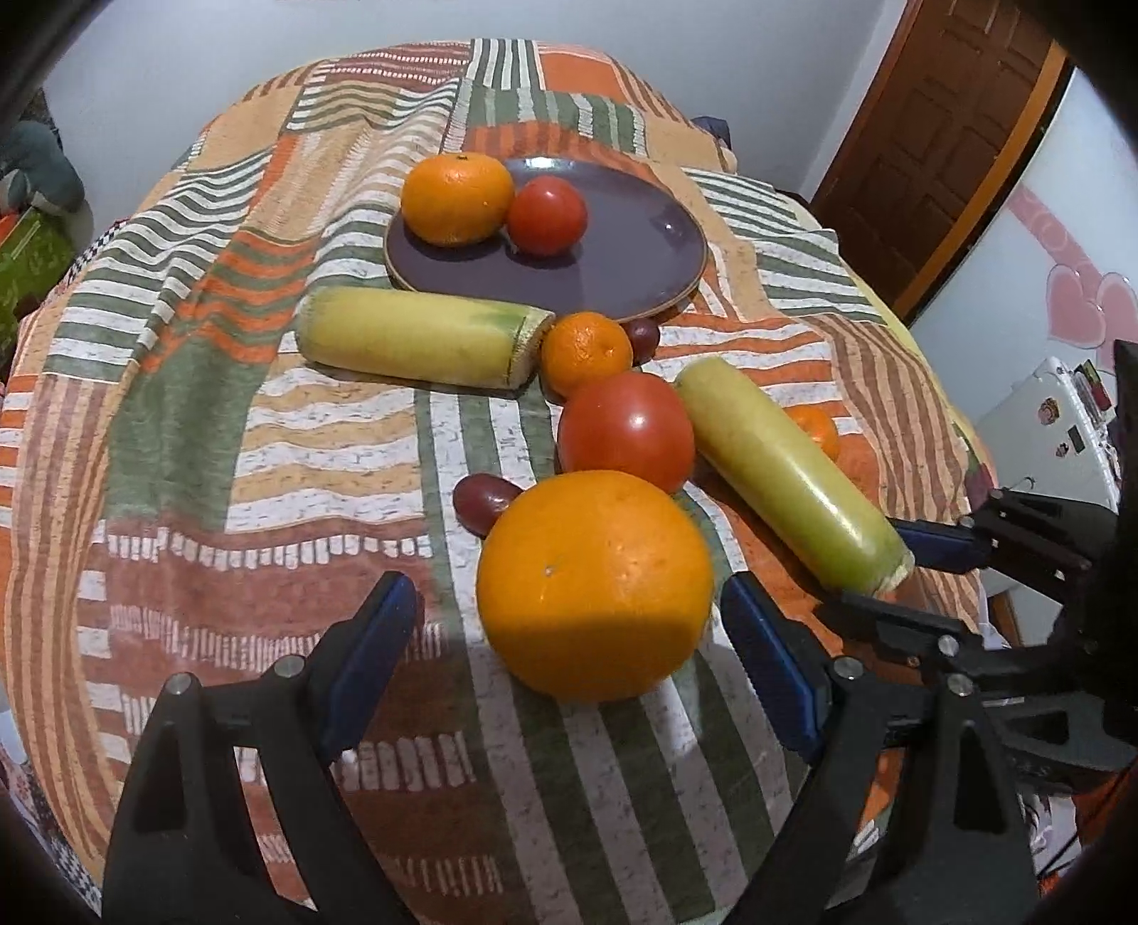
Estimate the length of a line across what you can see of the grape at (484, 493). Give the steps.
Actual size ≈ 2.0 cm
Opposite edges: (460, 524), (499, 476)
Size in pixels = √((499 - 460)² + (524 - 476)²) = 62 px
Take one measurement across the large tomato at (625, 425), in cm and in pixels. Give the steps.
Actual size ≈ 4.5 cm
Opposite edges: (562, 411), (694, 440)
Size in pixels = √((694 - 562)² + (440 - 411)²) = 135 px
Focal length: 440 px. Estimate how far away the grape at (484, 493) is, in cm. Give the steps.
Depth = focal length × actual size / size in pixels = 440 × 2.0 / 62 = 14.2 cm
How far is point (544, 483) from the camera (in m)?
0.12
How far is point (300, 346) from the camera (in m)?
0.17
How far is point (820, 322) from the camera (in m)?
0.24
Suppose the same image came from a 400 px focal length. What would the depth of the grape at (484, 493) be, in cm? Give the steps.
Depth = focal length × actual size / size in pixels = 400 × 2.0 / 62 = 12.9 cm
